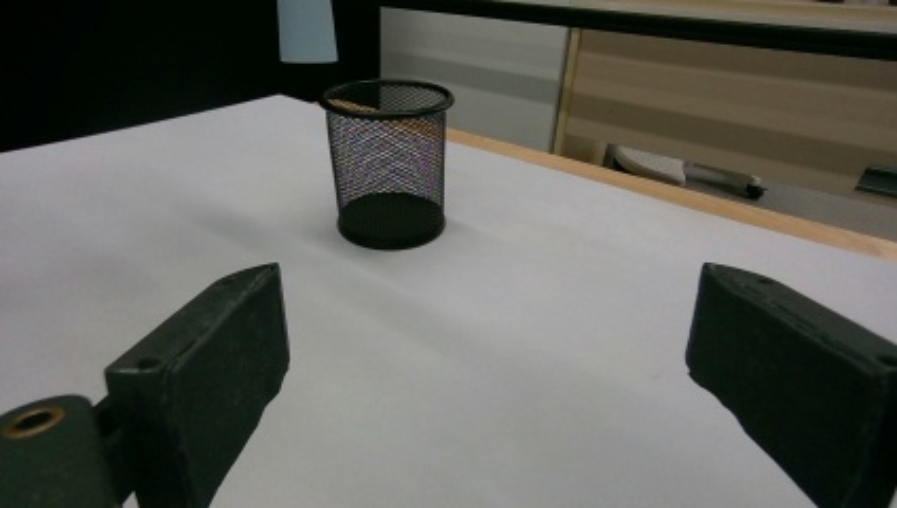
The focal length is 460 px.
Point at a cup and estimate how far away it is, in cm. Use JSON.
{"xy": [388, 164], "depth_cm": 29.3}
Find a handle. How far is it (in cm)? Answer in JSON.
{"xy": [307, 30], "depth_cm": 23.8}
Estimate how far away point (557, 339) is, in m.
0.253
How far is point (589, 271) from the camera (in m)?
0.311
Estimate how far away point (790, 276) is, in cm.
31.4
